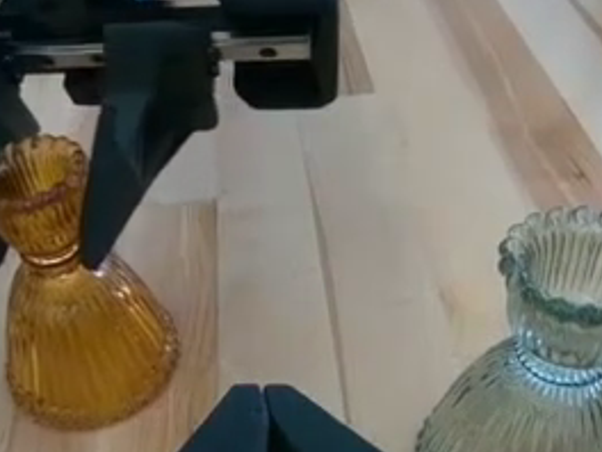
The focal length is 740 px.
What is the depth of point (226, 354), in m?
0.30
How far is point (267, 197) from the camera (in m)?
0.37
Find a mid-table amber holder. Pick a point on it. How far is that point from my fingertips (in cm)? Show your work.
Where the fingertips would meet: at (267, 424), depth: about 11.0 cm
Mid-table amber holder: at (90, 325), depth: about 26.6 cm
Ahead = object depth - fingertip depth = 26.6 - 11.0 = 15.6 cm
Right of the fingertips: about -4.9 cm
Down from the fingertips: about -0.8 cm
Straight-line distance = sqrt(ahead^2 + right^2 + down^2) = sqrt(15.6^2 + (-4.9)^2 + (-0.8)^2) = 16.4 cm
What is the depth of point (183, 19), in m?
0.25
